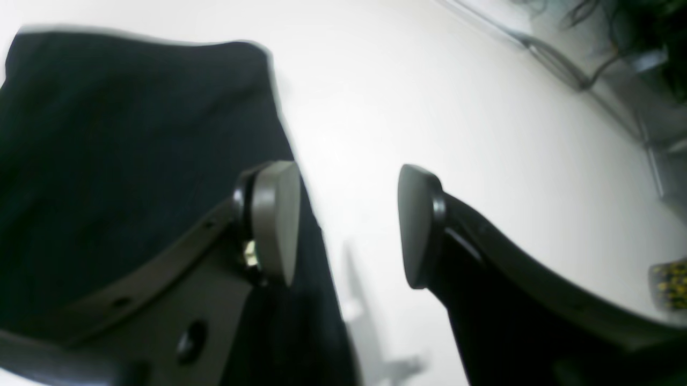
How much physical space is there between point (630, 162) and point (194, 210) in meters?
0.702

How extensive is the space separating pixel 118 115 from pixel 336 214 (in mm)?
166

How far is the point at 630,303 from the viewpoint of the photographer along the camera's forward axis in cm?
37.8

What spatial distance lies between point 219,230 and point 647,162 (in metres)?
0.788

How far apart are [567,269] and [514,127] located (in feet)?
0.623

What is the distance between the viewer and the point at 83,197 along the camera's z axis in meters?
0.173

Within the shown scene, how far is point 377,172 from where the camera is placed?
0.272 m

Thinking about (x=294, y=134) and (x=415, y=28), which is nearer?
(x=294, y=134)

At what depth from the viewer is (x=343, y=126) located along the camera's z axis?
27.1 cm

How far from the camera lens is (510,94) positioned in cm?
42.1

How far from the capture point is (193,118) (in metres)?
0.214

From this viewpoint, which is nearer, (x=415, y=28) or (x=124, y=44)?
(x=124, y=44)

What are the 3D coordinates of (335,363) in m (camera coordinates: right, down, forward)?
(-0.006, 0.120, 0.206)

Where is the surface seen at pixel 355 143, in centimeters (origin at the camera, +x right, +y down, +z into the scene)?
(1.0, -4.6, 27.1)

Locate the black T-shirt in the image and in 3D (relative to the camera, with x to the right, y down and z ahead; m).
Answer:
(108, 161), at (-0.149, -0.020, 0.184)

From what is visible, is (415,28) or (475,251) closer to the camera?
(475,251)

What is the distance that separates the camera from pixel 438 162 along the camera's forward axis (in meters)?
0.311

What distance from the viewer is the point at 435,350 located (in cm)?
24.1
